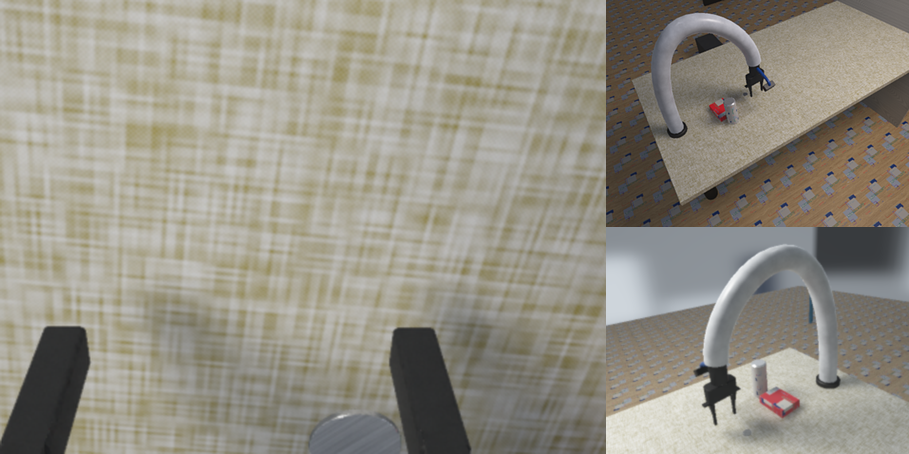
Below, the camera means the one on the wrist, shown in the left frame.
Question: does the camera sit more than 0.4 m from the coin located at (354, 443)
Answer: nope

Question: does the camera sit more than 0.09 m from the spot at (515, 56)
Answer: yep

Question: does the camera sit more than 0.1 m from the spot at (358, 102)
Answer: yep

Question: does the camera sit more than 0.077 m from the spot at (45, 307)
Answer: yep

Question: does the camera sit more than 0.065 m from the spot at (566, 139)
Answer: yep

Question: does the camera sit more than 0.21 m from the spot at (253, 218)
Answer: nope

